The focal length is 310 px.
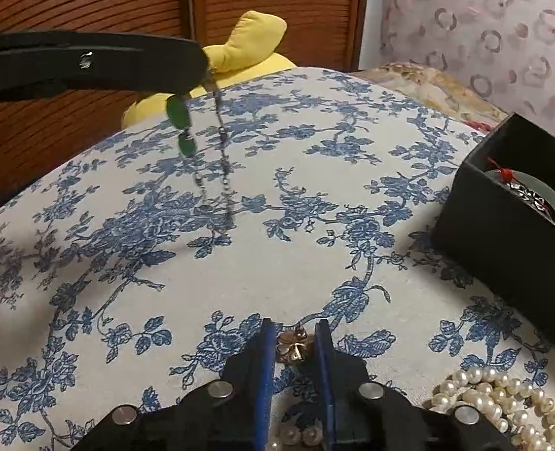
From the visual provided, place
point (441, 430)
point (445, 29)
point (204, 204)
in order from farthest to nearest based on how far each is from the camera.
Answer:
1. point (445, 29)
2. point (204, 204)
3. point (441, 430)

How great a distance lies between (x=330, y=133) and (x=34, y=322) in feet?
0.81

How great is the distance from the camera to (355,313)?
13.3 cm

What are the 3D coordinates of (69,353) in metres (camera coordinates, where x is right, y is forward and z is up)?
(-0.104, 0.119, -0.060)

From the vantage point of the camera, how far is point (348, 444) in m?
0.06

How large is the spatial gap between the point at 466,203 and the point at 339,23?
1.20 m

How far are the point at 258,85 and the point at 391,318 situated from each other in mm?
288

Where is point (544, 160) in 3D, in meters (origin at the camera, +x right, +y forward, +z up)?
(0.196, 0.165, 0.055)

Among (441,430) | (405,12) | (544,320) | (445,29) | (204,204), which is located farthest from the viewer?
(405,12)

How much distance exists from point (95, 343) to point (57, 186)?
162 mm

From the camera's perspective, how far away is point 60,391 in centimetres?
10.5

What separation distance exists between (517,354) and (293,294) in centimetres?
11.8

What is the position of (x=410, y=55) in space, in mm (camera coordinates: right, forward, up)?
(883, 1781, 1194)

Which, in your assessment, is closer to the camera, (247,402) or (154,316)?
(247,402)

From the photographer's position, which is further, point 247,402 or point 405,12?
point 405,12

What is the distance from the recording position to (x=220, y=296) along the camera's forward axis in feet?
0.47

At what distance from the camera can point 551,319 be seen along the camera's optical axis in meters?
0.11

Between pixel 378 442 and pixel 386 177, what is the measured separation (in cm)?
17.4

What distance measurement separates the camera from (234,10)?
0.72 m

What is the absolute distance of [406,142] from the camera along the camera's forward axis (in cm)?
23.6

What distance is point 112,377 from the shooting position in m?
0.11

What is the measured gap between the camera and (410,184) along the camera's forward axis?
0.20 m

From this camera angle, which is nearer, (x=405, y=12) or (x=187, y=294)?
(x=187, y=294)
